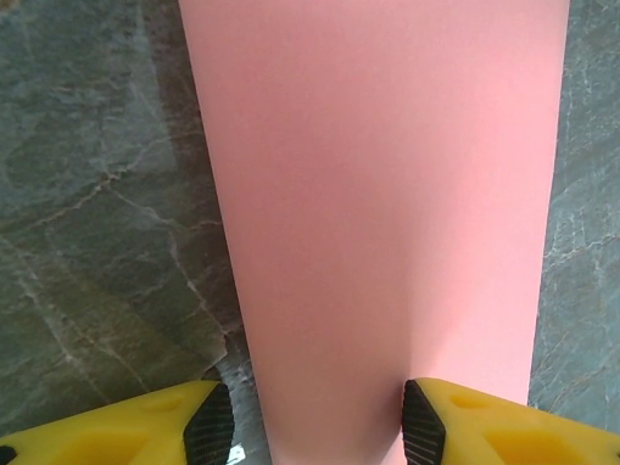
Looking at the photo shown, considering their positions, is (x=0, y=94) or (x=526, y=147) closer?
(x=0, y=94)

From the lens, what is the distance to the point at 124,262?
7.5cm

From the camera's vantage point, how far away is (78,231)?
7.0 centimetres

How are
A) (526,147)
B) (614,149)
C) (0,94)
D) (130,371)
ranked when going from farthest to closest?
(614,149)
(526,147)
(130,371)
(0,94)

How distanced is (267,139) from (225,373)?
48mm

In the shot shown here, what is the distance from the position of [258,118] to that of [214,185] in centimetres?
1.8

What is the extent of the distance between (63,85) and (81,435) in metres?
0.049

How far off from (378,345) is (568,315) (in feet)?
0.295

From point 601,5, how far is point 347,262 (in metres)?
0.089

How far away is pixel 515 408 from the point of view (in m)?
0.076

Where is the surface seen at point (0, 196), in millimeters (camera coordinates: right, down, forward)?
(-42, -5, 64)

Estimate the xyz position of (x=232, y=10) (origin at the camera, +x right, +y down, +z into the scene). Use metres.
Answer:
(-0.010, -0.028, 0.060)

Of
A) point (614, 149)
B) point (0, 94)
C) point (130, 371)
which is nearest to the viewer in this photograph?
point (0, 94)

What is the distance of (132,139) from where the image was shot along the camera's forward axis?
0.228ft

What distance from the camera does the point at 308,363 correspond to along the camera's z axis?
0.083 m

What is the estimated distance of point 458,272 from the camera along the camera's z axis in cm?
10.5

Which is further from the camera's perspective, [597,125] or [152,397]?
[597,125]

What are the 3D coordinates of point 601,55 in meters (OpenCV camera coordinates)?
(0.071, -0.043, 0.115)

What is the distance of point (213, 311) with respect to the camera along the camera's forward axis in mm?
86

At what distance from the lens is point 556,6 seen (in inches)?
3.93

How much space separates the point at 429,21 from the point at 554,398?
138mm

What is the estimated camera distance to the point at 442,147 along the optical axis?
9.1 cm

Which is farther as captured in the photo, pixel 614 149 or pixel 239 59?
pixel 614 149
